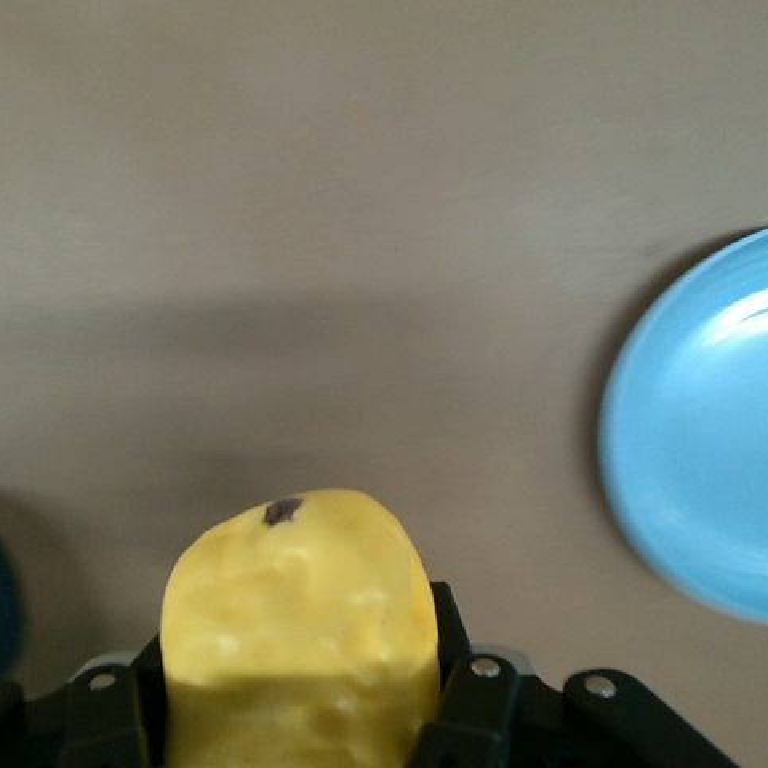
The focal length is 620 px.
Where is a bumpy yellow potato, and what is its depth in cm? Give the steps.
Pixel: (301, 632)
Edges: (160, 628), (436, 628)
Size in the image = 436 - 160 = 276 px
Real size ≈ 5.2 cm
Distance from the camera = focal length × real size / size in the image = 620 × 5.2 / 276 = 11.7 cm
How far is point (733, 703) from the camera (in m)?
0.336
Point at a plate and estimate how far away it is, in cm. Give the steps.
Pixel: (735, 415)
Edges: (733, 244), (733, 613)
Size in the image = 613 - 244 = 369 px
Real size ≈ 18.4 cm
Distance from the camera = focal length × real size / size in the image = 620 × 18.4 / 369 = 30.9 cm
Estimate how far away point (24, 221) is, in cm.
34.0
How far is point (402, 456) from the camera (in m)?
0.336
